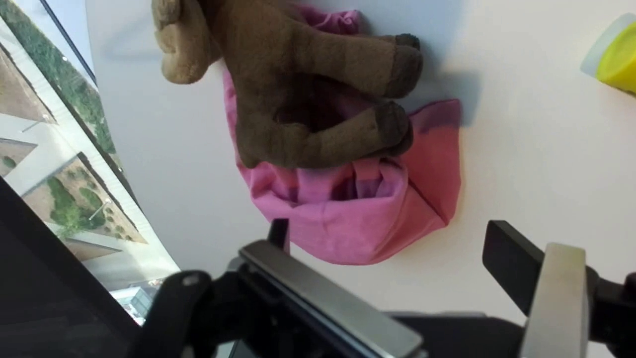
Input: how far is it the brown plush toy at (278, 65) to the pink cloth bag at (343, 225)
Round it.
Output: Roughly 5 inches in a straight line.
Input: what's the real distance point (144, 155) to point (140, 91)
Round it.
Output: ~3 inches
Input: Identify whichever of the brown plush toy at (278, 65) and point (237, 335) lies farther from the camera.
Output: the brown plush toy at (278, 65)
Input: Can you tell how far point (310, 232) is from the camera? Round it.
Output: It's about 12 inches away.
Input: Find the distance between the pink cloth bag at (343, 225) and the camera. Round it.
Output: Roughly 11 inches from the viewpoint.
